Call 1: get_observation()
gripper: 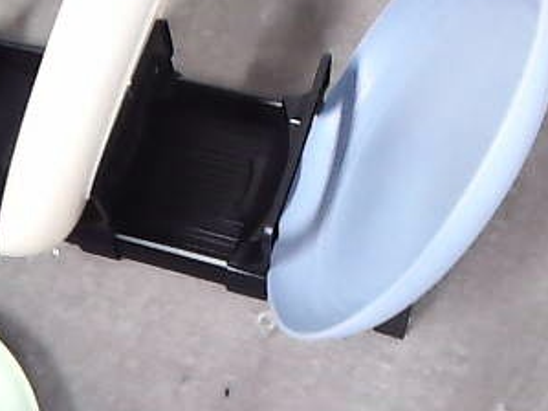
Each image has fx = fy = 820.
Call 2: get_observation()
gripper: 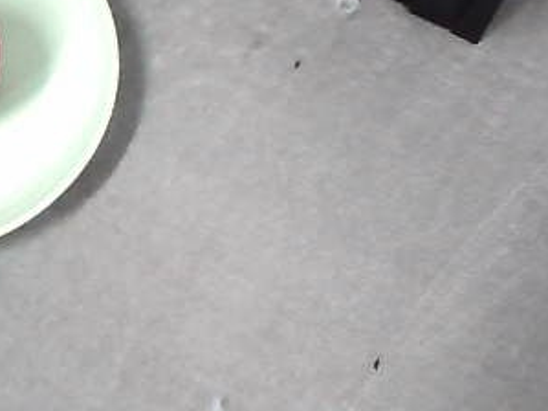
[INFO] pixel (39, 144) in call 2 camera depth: 16.4 in.
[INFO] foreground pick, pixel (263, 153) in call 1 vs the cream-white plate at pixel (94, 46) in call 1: The cream-white plate at pixel (94, 46) in call 1.
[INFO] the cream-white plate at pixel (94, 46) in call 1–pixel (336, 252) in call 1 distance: 6.2 in.
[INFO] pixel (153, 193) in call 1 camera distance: 18.5 in.
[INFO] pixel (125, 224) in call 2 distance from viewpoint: 16.4 in.
